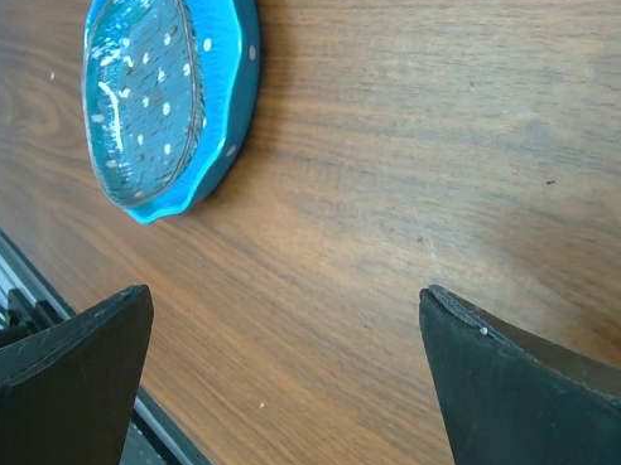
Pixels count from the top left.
Can you estimate how far pixel (611, 204) is from pixel (538, 275)? [centimetres] Just the number.
3.4
Pixel (611, 204) is how far from the camera? [centimetres] Just the number.
16.6
In three-dimensional space, how far apart are pixel (607, 451) and pixel (592, 132)? [centimetres] Just the number.
13.3
I need to know which of pixel (538, 275) and pixel (277, 300) is farther from the camera.
pixel (277, 300)
hey which is further back, pixel (3, 73) or pixel (607, 451)
pixel (3, 73)
